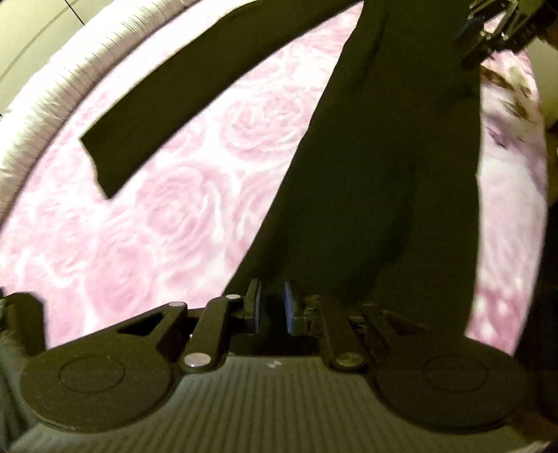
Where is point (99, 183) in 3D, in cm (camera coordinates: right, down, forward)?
(-26.3, -7.0, 30.9)

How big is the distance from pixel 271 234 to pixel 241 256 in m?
0.038

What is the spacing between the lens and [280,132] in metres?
0.262

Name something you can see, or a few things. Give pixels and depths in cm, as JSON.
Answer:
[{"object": "rose-print blanket", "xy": [157, 208], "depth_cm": 26.6}]

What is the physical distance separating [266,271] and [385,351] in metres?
0.140

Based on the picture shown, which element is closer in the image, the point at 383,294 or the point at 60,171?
the point at 383,294

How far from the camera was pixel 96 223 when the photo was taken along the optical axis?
286 millimetres

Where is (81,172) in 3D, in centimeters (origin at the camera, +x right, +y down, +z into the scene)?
(-33.0, -9.9, 33.2)

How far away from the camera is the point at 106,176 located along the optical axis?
0.309m

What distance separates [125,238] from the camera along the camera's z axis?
0.265 meters

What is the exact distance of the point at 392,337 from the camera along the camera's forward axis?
2.70 inches

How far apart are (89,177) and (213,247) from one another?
10.71 inches

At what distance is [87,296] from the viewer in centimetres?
25.6

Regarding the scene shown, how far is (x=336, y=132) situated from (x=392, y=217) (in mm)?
96

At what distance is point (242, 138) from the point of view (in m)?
0.270

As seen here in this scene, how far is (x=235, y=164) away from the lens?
260mm

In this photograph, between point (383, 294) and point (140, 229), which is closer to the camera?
point (383, 294)

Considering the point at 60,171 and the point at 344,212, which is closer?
the point at 344,212
